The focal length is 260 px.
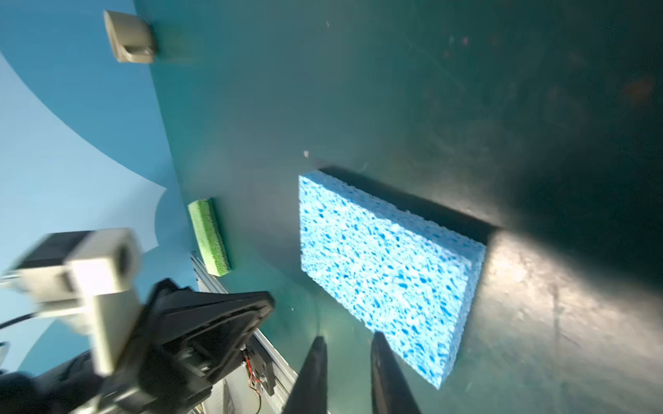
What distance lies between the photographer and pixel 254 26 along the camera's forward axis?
20.8cm

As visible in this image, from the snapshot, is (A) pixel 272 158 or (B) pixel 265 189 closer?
(A) pixel 272 158

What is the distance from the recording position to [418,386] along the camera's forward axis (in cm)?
17.3

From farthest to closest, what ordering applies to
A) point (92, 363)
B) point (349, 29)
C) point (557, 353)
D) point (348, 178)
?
point (92, 363) > point (348, 178) > point (349, 29) > point (557, 353)

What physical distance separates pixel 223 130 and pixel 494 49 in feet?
0.950

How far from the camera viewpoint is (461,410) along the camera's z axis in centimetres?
15.0

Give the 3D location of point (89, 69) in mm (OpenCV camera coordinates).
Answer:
(-452, -242, 507)

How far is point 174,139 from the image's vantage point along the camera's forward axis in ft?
1.672

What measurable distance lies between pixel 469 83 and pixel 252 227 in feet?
0.897

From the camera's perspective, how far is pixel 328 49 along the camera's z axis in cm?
15.4

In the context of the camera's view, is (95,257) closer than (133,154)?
Yes

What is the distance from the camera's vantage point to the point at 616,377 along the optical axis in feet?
0.302

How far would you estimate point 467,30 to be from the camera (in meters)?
0.097

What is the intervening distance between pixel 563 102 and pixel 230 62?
0.860 feet

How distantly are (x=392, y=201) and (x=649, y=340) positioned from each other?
0.344 ft

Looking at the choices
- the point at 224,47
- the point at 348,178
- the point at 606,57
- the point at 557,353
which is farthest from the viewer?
the point at 224,47

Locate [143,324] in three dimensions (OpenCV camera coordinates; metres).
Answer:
(-0.138, 0.081, 0.207)

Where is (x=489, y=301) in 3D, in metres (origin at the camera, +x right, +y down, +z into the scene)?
(0.074, 0.040, 0.120)

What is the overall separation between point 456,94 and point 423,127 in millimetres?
20

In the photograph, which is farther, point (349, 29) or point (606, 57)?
point (349, 29)

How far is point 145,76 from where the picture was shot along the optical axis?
1.816ft

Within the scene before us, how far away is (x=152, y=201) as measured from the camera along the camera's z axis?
0.617 m

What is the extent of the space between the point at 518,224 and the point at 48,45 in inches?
28.62
